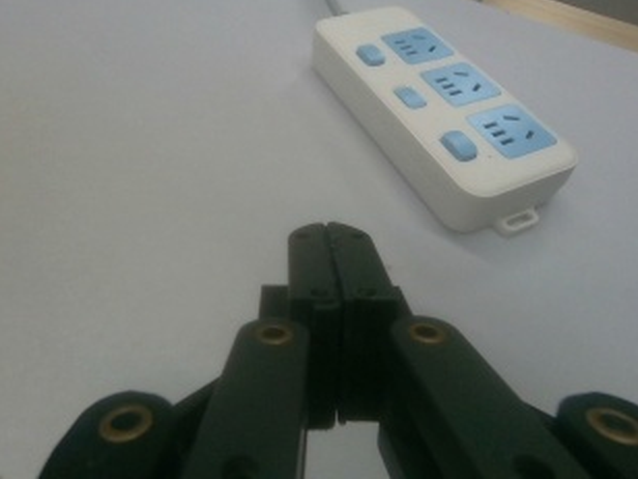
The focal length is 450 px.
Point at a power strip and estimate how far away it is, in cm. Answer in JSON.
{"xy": [481, 160], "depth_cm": 21.3}
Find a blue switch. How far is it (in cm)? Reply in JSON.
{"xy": [458, 142], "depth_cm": 21.7}
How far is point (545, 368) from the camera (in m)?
0.185
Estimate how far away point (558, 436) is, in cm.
5.6
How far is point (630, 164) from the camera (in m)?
0.261
